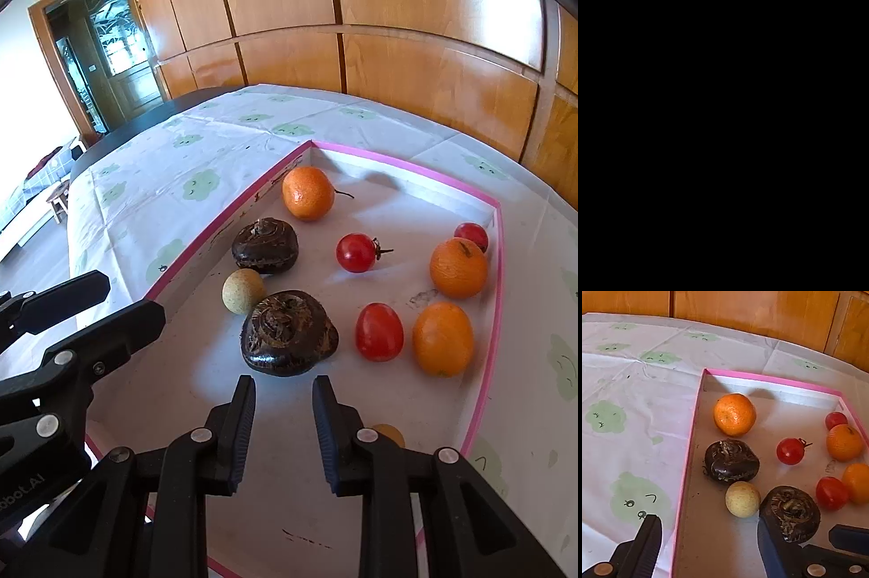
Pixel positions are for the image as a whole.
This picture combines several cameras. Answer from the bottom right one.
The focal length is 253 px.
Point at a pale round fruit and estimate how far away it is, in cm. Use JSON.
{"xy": [742, 499], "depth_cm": 17.8}
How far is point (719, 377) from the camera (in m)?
0.296
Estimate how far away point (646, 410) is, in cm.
28.0
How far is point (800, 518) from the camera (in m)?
0.165
